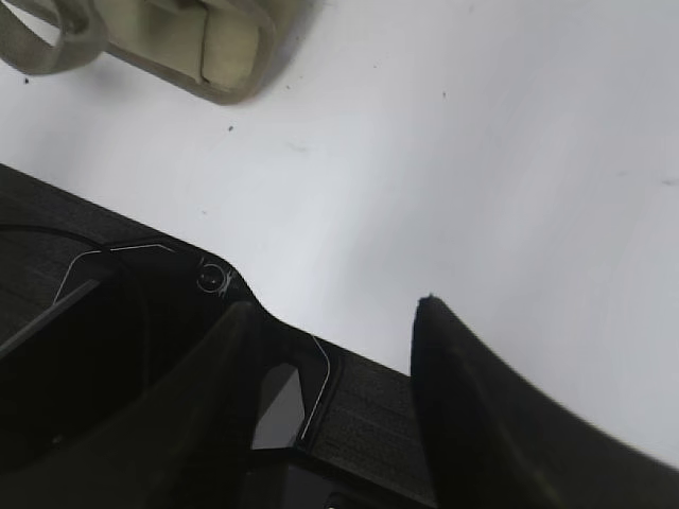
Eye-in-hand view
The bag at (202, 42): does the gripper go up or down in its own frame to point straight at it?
up
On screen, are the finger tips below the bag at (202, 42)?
yes
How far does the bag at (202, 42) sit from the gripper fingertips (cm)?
25.5 cm
